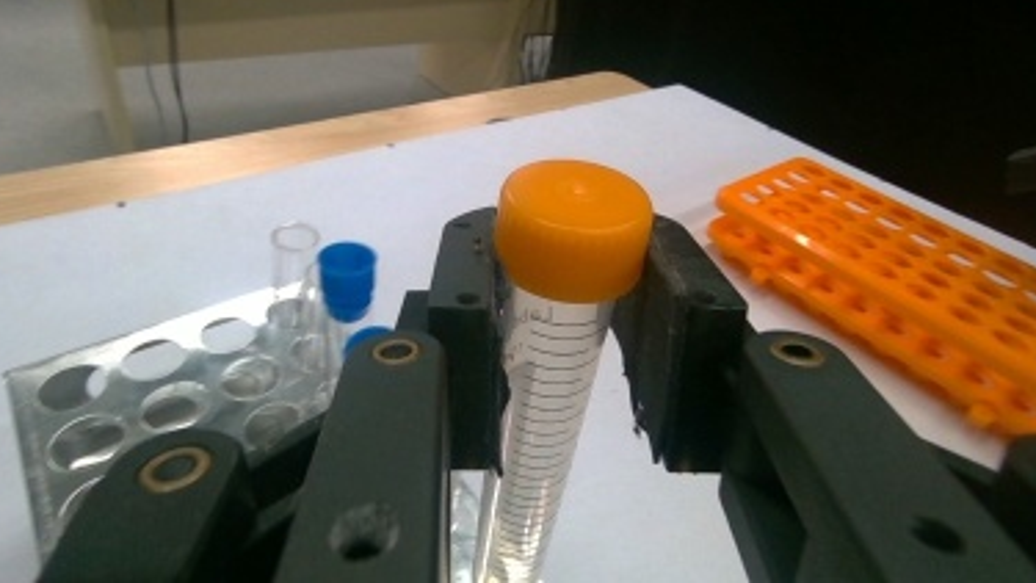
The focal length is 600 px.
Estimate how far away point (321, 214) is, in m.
0.41
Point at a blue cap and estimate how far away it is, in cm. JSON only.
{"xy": [343, 258], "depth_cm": 16.7}
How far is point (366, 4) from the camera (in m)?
1.63
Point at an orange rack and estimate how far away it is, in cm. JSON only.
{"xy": [962, 313], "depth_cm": 33.2}
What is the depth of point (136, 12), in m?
1.32
